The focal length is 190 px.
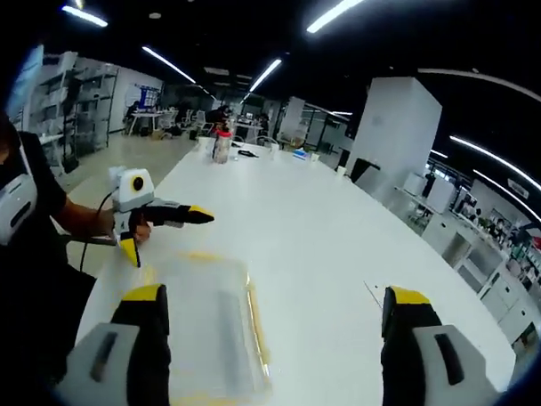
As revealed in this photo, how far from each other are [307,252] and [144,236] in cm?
38.7

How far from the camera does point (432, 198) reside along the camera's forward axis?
1715 millimetres

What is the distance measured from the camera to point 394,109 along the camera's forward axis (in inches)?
92.86

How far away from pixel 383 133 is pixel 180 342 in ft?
11.427

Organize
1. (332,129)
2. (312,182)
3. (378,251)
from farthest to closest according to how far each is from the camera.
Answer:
(332,129) > (312,182) > (378,251)

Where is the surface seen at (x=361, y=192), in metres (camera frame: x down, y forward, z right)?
(-0.076, 1.217, 0.643)

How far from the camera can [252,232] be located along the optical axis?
486 mm

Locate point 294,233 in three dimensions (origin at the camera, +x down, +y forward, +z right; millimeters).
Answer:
(88, 533, 70)

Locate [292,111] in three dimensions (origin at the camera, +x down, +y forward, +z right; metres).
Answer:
(-2.945, 5.527, 0.685)

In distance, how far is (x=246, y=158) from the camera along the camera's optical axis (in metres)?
1.228

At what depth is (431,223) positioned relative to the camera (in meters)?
1.648

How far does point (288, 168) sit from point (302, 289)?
1.007m

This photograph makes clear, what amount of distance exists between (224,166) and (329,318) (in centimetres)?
84.7

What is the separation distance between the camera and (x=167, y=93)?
5.161m

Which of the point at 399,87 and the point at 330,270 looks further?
the point at 399,87

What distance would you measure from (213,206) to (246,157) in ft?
2.554

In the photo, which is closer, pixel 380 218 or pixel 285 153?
pixel 380 218

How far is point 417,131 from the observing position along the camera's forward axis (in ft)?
7.448

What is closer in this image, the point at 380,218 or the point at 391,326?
the point at 391,326

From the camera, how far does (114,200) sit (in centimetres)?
24.2

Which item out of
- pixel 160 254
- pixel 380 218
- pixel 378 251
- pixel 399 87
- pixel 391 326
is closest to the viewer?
pixel 391 326

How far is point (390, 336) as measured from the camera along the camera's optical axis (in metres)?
0.059
